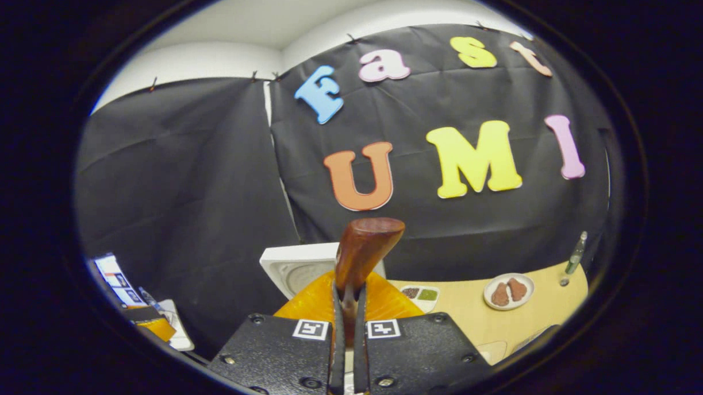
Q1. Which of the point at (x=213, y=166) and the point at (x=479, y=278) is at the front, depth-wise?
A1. The point at (x=479, y=278).

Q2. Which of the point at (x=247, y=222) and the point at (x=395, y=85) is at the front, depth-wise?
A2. The point at (x=395, y=85).

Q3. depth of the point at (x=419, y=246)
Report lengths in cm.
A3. 70.1 cm.

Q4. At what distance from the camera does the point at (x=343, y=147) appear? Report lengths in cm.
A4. 78.9 cm.

